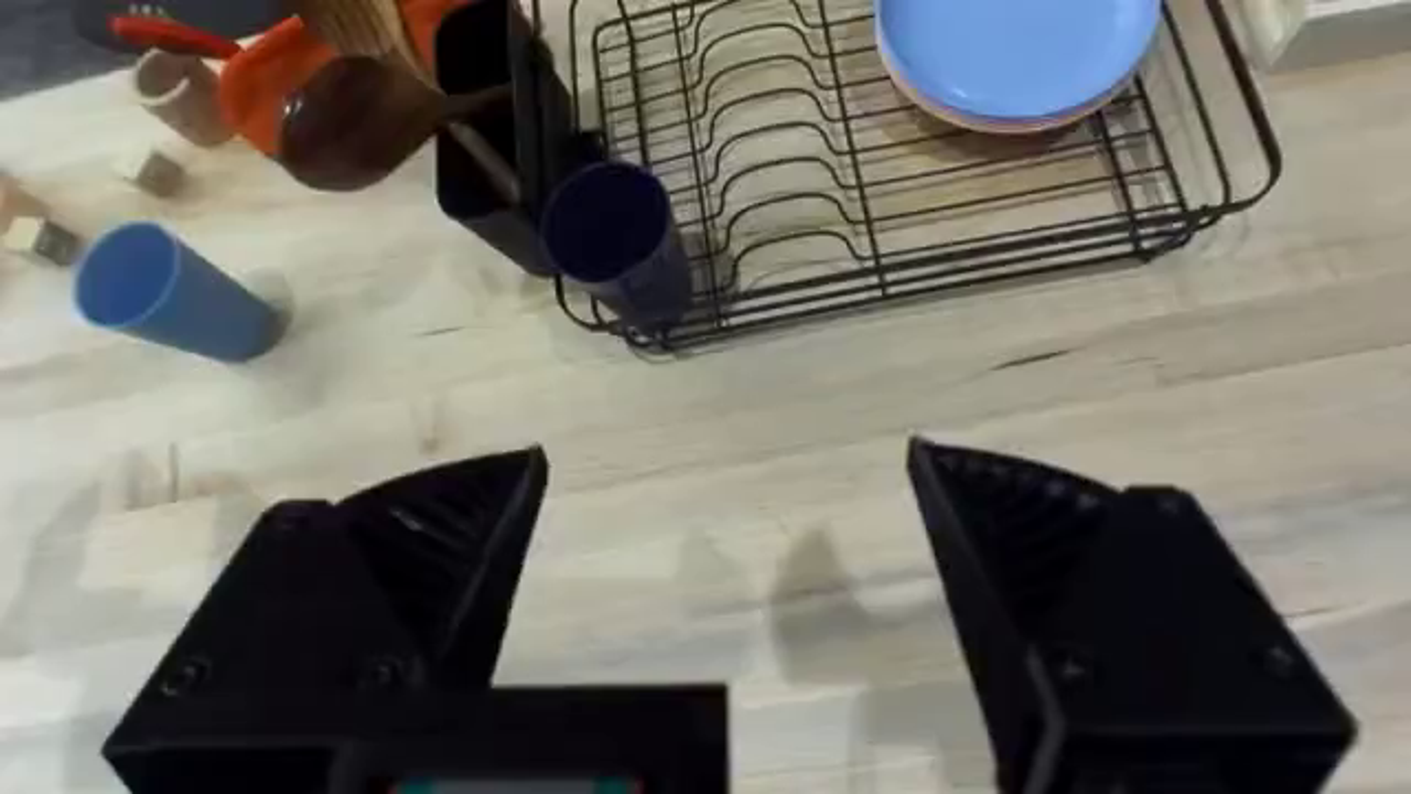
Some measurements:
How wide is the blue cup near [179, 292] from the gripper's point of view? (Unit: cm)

I'd estimate 6.3 centimeters.

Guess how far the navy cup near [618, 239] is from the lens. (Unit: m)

I'd estimate 0.508 meters.

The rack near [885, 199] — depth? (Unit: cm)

Estimated at 55.4 centimeters.

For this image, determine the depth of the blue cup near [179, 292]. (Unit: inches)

20.6 inches, roughly.

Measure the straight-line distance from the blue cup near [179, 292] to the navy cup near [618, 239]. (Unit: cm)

Straight line: 28.9 centimeters.

